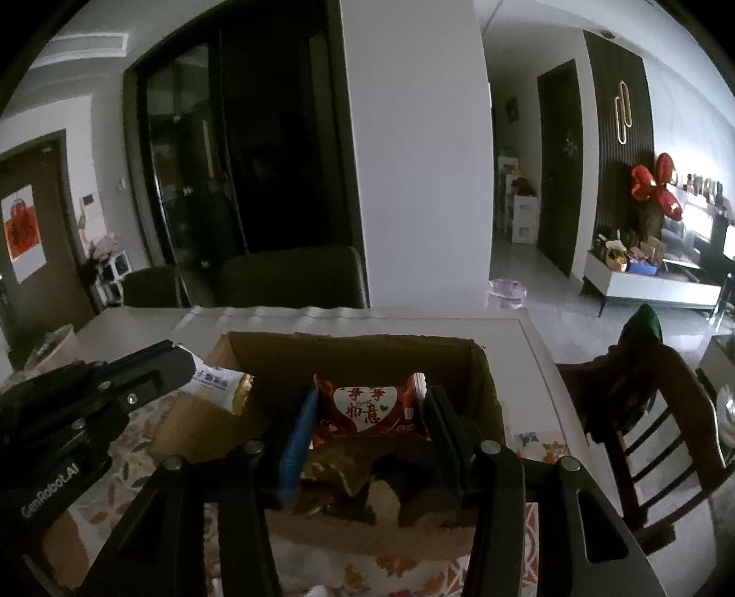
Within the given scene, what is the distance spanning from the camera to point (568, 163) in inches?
73.96

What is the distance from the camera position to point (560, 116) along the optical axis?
69.36 inches

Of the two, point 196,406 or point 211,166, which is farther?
point 211,166

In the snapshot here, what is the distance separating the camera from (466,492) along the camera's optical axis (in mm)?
62

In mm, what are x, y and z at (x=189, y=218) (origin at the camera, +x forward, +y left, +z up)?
(1475, 1177, 629)

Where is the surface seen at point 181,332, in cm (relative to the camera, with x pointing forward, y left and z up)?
(55.9, 44.8, -3.8)

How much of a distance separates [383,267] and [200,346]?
97.8 cm

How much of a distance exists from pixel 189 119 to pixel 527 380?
1985 millimetres

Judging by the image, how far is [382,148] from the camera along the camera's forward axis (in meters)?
1.047

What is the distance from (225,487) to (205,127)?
181.8 cm

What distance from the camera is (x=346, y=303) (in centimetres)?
61.3

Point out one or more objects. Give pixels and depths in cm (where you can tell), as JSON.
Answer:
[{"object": "wooden chair", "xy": [643, 413]}, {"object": "table", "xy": [528, 335], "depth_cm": 44.3}, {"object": "red pack", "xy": [368, 407], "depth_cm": 11.3}, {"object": "white bar", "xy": [221, 388], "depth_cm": 13.4}, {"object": "low cabinet", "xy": [657, 290]}, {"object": "box", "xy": [483, 381], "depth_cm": 18.7}]

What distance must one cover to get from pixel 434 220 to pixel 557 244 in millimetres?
2018

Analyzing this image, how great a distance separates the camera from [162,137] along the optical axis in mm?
1162

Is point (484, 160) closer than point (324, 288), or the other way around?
point (324, 288)

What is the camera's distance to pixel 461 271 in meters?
1.304

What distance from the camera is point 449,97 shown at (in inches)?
34.66
